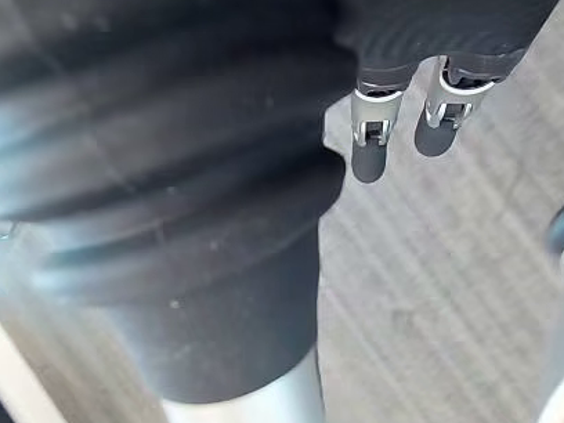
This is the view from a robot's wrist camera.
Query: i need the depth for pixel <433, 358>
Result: 0.740 meters.
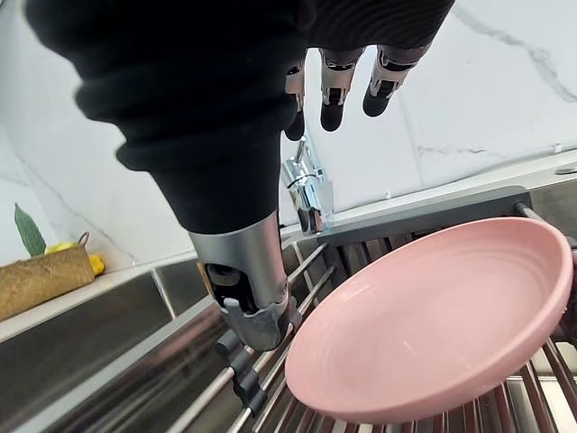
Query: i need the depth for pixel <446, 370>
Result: 0.113 meters.
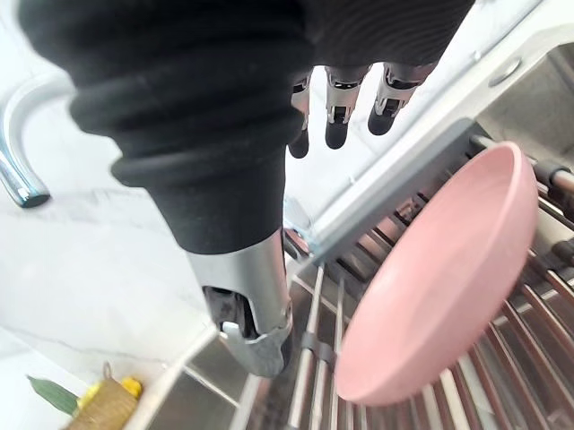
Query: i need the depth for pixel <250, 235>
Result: 0.063 meters.
